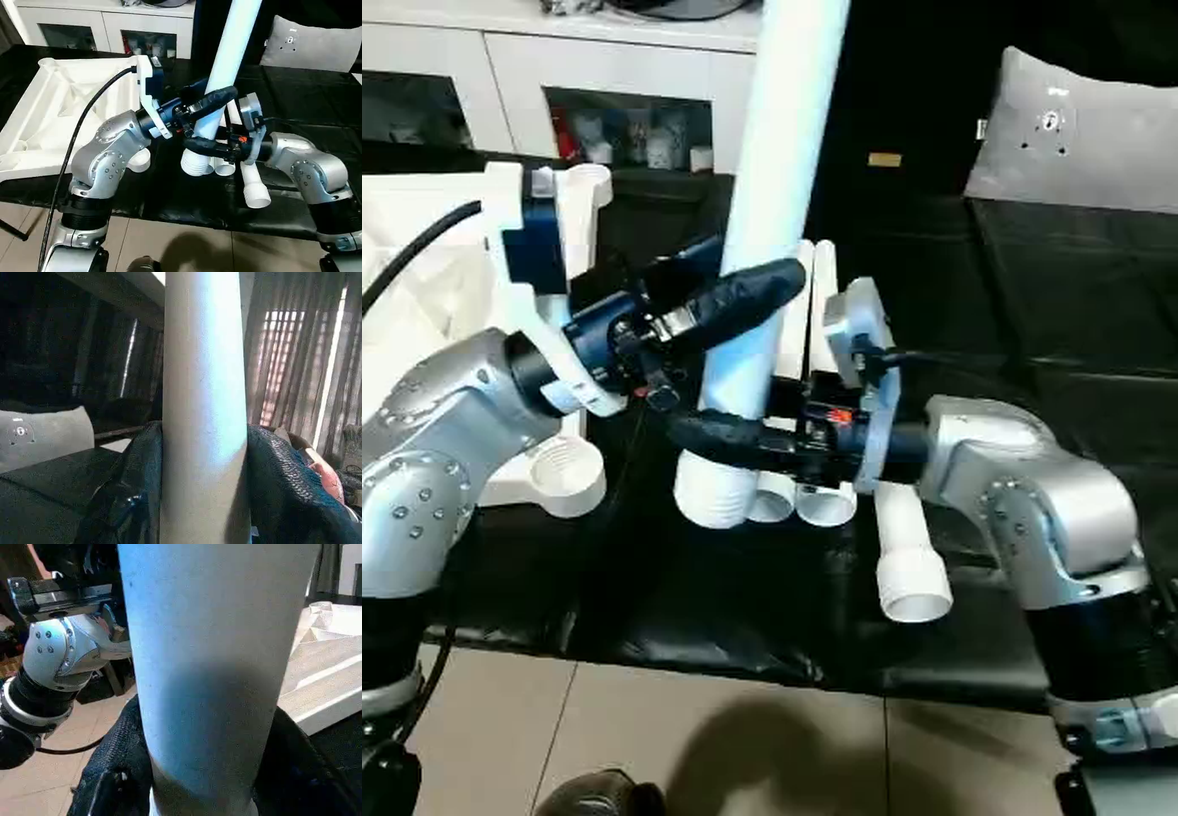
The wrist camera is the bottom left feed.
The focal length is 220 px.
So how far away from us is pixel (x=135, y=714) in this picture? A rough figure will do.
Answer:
~8 centimeters.
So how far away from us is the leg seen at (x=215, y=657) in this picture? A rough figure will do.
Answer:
~5 centimeters.
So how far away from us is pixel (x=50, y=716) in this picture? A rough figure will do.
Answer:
~25 centimeters.
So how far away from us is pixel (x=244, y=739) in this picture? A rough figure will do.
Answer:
~6 centimeters.
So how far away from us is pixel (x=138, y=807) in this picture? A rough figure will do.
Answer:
~7 centimeters.
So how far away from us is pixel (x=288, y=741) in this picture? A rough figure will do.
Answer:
~7 centimeters.
